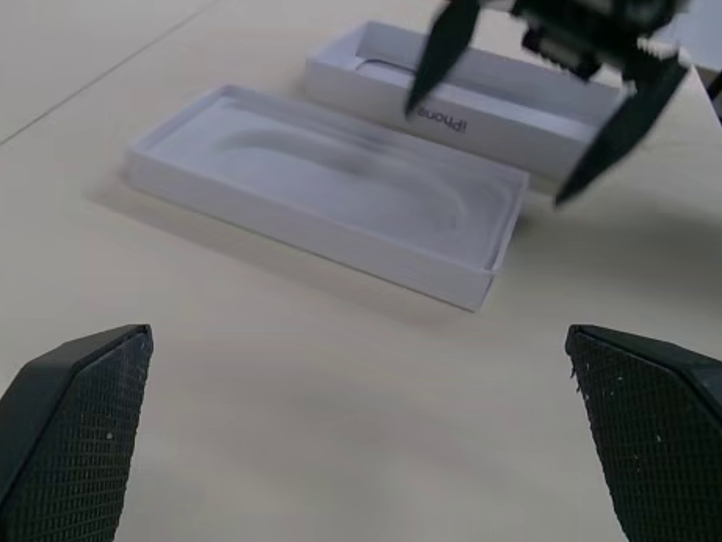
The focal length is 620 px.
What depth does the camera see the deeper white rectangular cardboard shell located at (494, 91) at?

0.416m.

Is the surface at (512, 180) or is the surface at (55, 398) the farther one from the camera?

Looks like the surface at (512, 180).

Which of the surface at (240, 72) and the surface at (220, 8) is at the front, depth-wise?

The surface at (240, 72).

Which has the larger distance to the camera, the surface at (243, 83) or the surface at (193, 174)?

The surface at (243, 83).

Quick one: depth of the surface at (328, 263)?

Depth: 0.257m.

